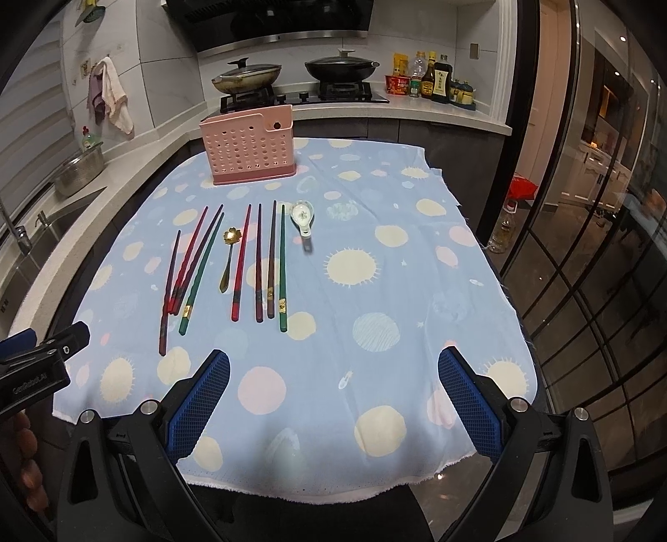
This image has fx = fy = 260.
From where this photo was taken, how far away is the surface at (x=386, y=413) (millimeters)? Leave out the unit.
204
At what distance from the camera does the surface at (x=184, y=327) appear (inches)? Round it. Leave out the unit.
10
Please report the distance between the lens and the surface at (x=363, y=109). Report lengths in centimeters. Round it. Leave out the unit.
76
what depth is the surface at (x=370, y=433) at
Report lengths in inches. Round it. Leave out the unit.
8
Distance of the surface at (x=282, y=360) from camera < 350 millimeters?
yes
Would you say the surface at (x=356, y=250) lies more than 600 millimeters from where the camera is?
no
